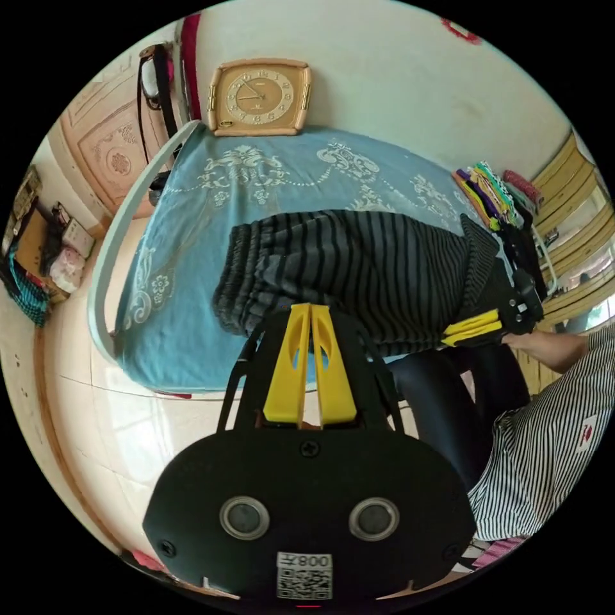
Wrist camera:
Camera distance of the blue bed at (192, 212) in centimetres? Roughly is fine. Roughly 43 centimetres.
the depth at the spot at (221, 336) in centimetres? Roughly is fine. Roughly 36 centimetres.
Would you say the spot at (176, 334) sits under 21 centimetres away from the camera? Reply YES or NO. NO.
